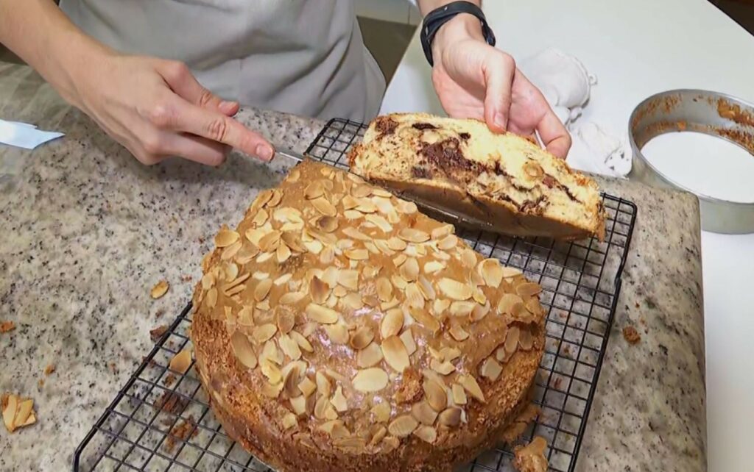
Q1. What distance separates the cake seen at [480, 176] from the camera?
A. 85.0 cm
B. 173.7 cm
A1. A

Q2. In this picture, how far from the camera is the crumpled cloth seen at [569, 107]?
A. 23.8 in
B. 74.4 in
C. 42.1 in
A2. C

